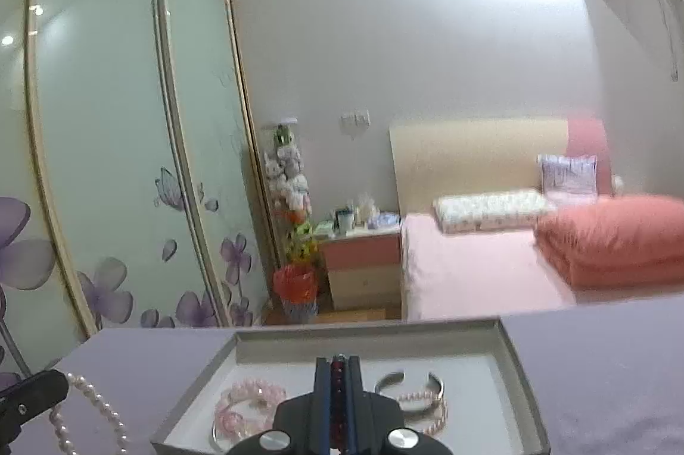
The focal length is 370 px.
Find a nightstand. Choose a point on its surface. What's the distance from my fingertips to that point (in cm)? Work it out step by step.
Where the fingertips would meet: pixel (340, 380), depth ≈ 12.9 cm
Nightstand: pixel (363, 260), depth ≈ 207.3 cm
Ahead = object depth - fingertip depth = 207.3 - 12.9 = 194.4 cm
Right of the fingertips ≈ 14.6 cm
Down from the fingertips ≈ -14.4 cm
Total distance = √(ahead² + right² + down²) = √(194.4² + 14.6² + (-14.4)²) = 195.5 cm
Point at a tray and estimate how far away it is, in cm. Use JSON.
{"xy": [495, 424], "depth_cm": 27.8}
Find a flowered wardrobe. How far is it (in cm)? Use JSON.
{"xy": [58, 155], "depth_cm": 81.3}
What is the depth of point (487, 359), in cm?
36.8
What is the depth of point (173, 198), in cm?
145.1
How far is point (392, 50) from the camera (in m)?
1.913
